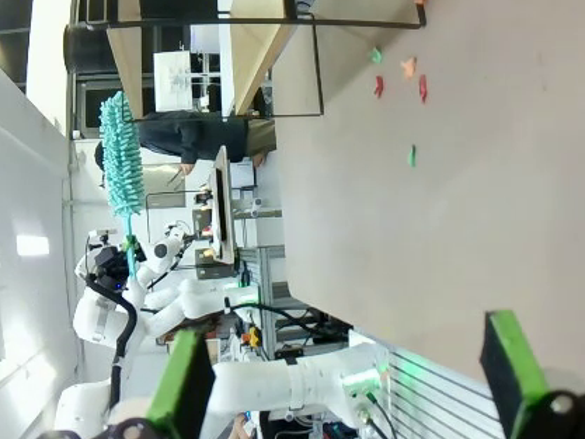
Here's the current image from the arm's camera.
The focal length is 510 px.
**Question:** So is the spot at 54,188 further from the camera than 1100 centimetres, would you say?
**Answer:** No

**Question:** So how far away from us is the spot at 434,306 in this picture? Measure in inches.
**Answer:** Depth: 22.8 inches.

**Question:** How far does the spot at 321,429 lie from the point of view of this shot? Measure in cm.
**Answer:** The depth is 245.9 centimetres.

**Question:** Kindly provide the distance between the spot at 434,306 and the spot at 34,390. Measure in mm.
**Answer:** Somewhere around 4276 millimetres.

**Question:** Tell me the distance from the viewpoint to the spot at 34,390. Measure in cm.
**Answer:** Depth: 385.5 centimetres.

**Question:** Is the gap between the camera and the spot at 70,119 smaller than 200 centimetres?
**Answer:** No

